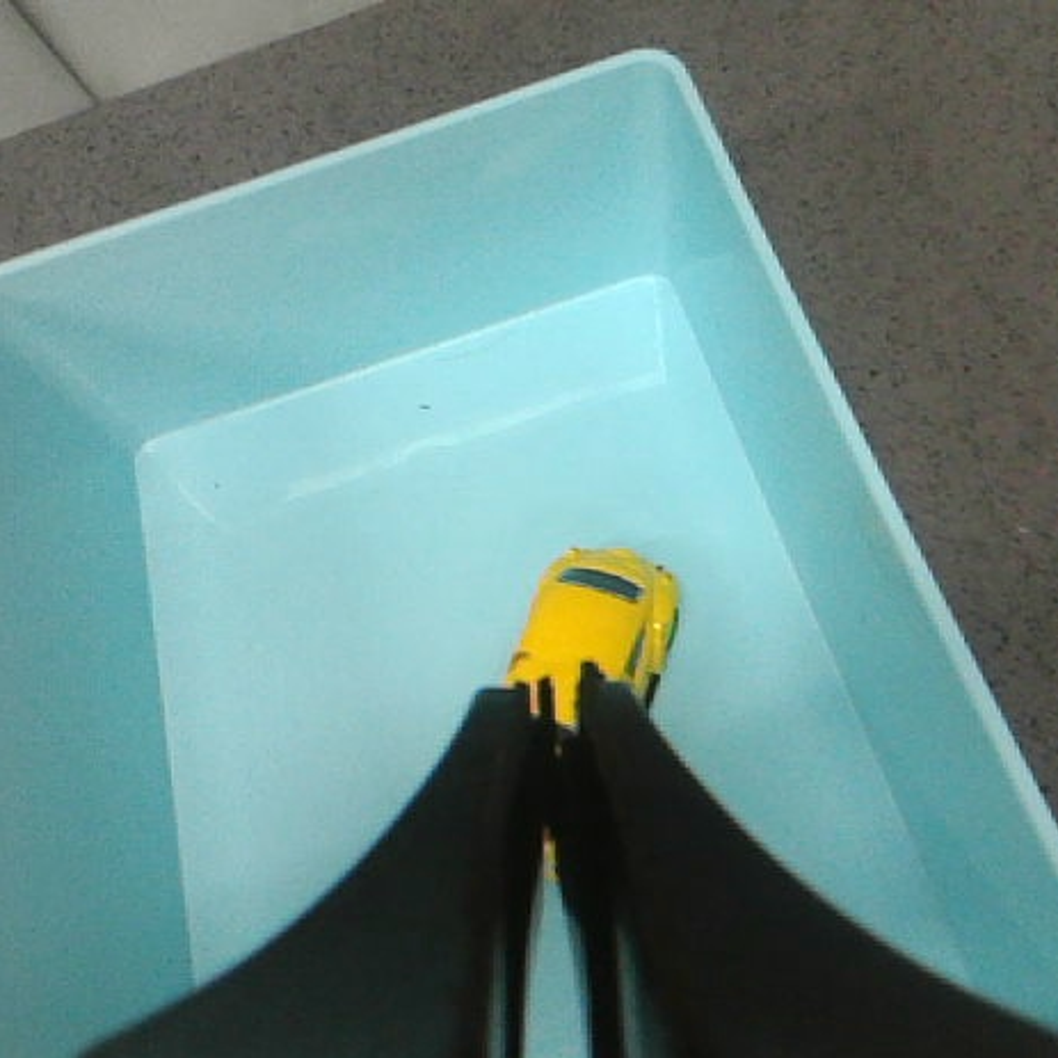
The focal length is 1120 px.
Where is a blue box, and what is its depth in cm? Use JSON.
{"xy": [286, 423], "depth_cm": 43.3}
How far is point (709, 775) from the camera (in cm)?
34.9
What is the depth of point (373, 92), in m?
0.511
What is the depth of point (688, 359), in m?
0.416
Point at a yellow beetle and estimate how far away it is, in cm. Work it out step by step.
Pixel: (606, 606)
Edges: (531, 612), (664, 662)
Apparent size = sqrt((664 - 531)**2 + (662 - 612)**2) = 142 px
Physical size ~ 4.6 cm
Distance = focal length * physical size / apparent size = 1120 * 4.6 / 142 = 36.3 cm
